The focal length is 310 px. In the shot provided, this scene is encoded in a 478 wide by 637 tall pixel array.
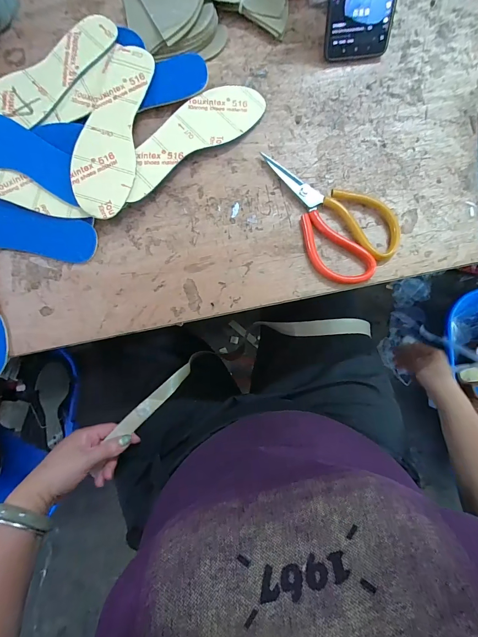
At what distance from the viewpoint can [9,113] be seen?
1.237 ft

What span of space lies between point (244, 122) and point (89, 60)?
0.664ft

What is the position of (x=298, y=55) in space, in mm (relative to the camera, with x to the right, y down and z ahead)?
(77, -341, 403)

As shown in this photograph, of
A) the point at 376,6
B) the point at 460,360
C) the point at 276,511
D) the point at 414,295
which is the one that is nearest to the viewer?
the point at 276,511

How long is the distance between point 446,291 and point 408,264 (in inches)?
33.43

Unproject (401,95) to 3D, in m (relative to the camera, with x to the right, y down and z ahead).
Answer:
(0.204, -0.280, 0.392)

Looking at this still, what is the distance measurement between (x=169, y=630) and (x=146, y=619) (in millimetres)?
16

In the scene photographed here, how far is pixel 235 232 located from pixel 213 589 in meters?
0.325

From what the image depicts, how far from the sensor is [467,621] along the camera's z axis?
151 mm

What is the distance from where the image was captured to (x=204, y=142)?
37.9cm

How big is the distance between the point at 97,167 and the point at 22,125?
108 mm

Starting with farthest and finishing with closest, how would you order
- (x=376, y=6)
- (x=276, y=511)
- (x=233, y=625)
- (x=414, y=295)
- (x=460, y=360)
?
(x=414, y=295), (x=460, y=360), (x=376, y=6), (x=276, y=511), (x=233, y=625)

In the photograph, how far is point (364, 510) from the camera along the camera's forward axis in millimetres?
197

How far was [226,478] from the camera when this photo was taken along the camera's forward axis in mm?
267

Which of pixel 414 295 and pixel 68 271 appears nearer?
pixel 68 271

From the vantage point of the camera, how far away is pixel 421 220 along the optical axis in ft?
1.214

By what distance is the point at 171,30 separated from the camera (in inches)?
15.09

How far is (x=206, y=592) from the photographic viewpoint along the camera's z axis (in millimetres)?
173

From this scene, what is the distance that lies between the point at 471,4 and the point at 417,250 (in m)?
0.345

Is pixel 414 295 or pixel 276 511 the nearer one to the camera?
pixel 276 511

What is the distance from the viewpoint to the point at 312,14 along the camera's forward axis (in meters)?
0.413

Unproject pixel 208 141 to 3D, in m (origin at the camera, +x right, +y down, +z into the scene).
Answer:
(-0.037, -0.215, 0.380)

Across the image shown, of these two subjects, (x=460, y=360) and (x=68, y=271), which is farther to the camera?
(x=460, y=360)
